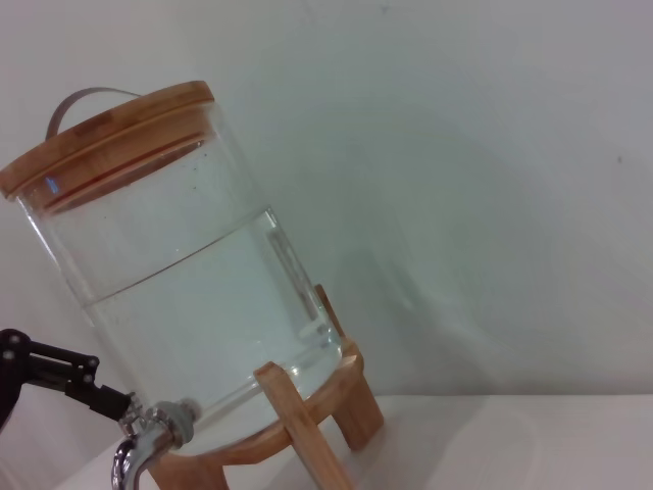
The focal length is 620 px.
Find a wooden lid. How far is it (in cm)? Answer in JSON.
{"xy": [141, 135], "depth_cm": 36.9}
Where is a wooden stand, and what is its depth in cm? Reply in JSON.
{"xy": [345, 397], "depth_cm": 42.4}
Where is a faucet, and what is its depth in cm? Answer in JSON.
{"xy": [159, 431], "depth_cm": 39.8}
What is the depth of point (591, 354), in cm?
45.0
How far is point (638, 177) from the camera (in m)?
0.37
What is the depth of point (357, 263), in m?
0.56
